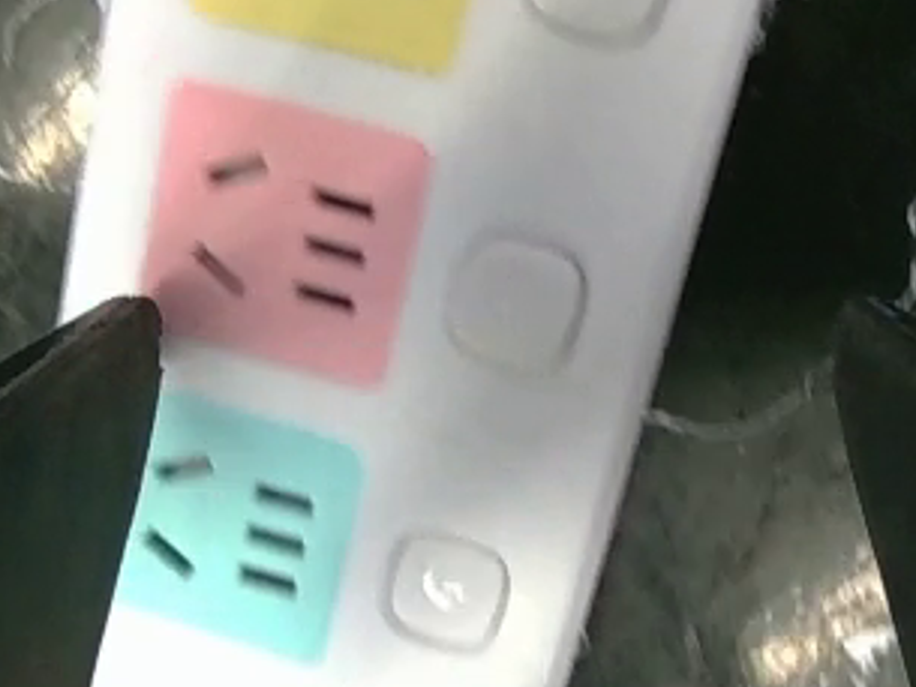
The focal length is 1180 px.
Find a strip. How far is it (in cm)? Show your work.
Position in the image: (467, 37)
Edges: (101, 86), (713, 179)
Size in the image = sqrt((713 - 101)^2 + (179 - 86)^2) = 619 px
True size: about 7.6 cm
Distance from the camera = focal length * true size / size in the image = 1180 * 7.6 / 619 = 14.5 cm
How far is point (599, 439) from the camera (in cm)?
14.6
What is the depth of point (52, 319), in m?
0.19
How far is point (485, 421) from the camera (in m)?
0.15
